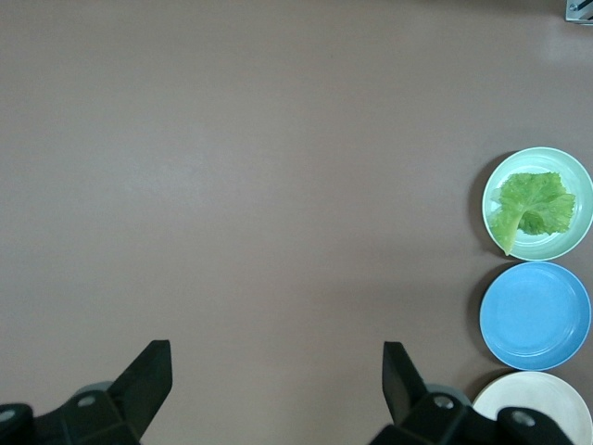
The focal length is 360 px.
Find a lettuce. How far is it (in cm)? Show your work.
Location: (533, 204)
Edges: (489, 222), (566, 192)
Size in the image = √((566 - 489)² + (222 - 192)²) = 83 px
Real size ≈ 14.3 cm
Depth = focal length × real size / size in the image = 360 × 14.3 / 83 = 62.0 cm
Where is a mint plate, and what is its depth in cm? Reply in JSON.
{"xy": [556, 247], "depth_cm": 63.3}
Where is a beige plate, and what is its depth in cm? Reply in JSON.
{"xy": [532, 389], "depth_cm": 65.3}
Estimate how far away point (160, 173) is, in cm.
64.0
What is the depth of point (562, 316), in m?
0.648
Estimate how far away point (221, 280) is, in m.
0.651
